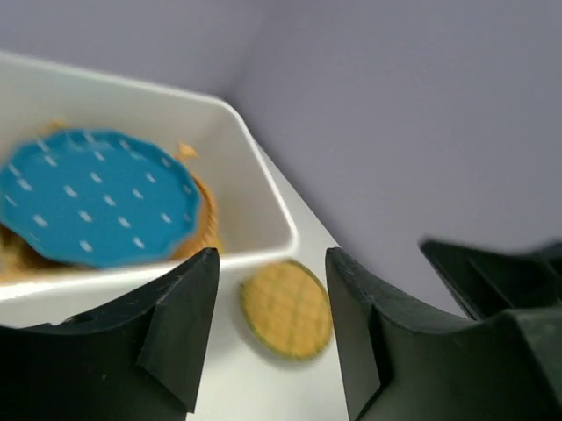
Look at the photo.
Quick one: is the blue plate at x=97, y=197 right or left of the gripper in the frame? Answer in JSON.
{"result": "left"}
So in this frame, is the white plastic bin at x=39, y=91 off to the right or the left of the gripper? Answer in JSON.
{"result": "left"}
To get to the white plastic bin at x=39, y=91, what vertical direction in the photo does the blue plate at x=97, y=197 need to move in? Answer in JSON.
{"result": "up"}
